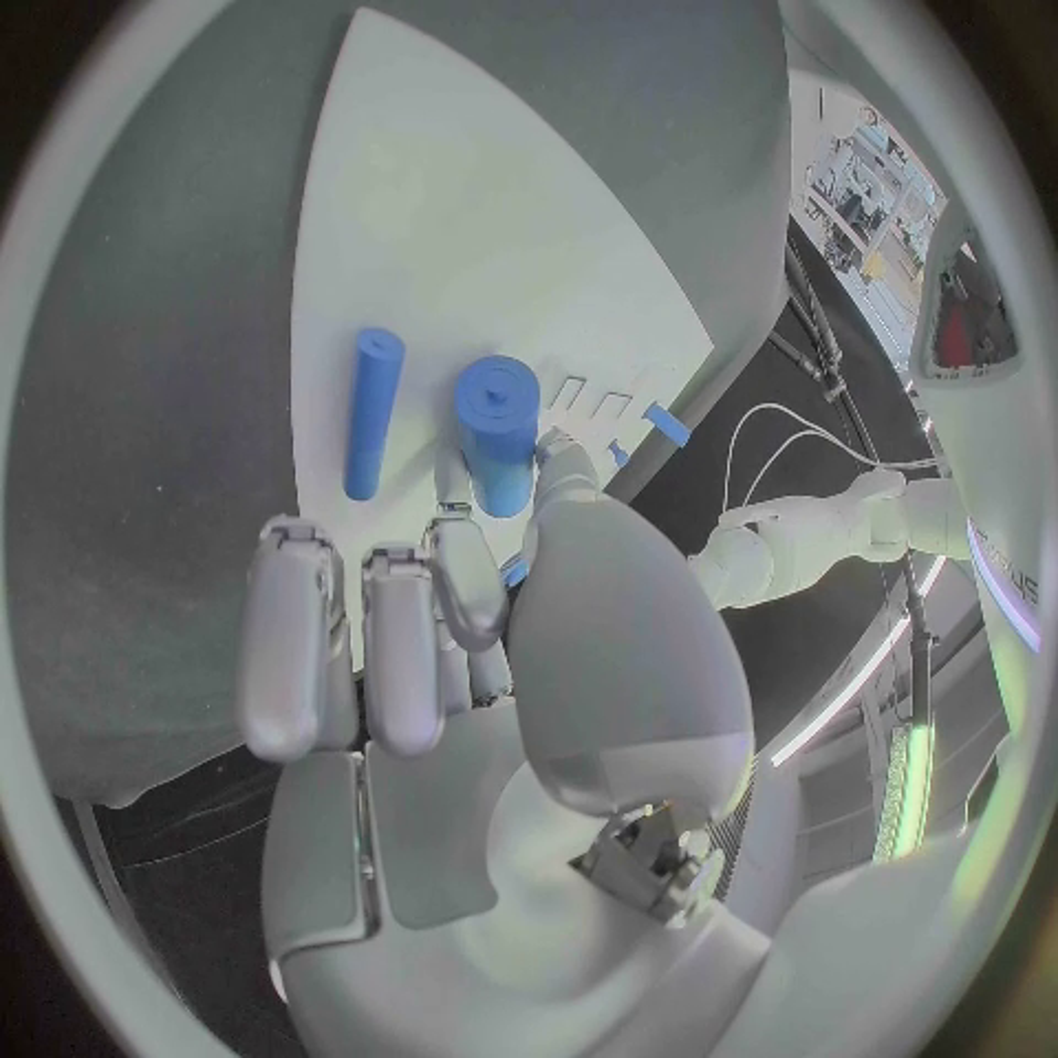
Prompt: What would a ruler say the slim blue cylinder near (371, 408) is, lengthwise?
Response: around 4.7 cm

Prompt: Where along the depth axis is the slim blue cylinder near (371, 408), counting from the camera?
Response: around 7.6 cm

